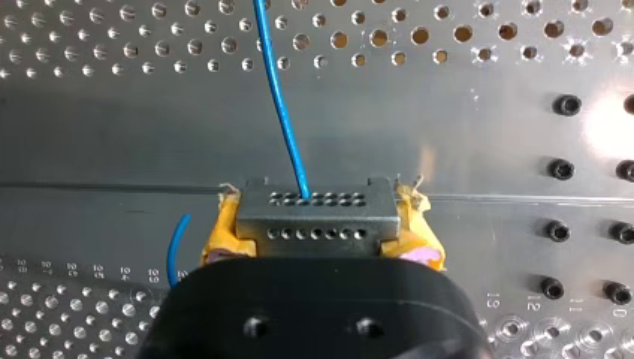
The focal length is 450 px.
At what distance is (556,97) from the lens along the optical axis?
0.214 metres

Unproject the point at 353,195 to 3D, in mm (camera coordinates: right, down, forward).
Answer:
(11, 3, 129)

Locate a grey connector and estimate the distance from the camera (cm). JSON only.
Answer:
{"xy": [314, 213], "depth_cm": 12.1}

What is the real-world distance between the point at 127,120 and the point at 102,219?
66 millimetres

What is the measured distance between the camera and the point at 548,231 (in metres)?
0.226

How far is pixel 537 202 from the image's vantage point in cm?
22.5

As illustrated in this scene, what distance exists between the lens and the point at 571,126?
21.5cm

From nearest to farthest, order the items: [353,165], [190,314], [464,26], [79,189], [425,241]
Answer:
1. [190,314]
2. [425,241]
3. [464,26]
4. [353,165]
5. [79,189]

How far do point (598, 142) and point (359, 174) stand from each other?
0.115m

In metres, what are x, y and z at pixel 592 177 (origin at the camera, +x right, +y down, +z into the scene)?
(0.134, -0.004, 0.217)

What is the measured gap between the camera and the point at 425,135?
0.230 m

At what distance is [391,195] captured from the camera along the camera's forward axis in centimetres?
12.8

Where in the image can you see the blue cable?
(280, 105)

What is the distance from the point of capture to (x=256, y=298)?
0.079 meters

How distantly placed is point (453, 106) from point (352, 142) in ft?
0.178

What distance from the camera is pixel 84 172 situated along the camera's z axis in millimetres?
279

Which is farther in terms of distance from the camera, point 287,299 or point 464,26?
point 464,26

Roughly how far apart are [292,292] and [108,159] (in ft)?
0.759

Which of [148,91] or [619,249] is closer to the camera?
[619,249]
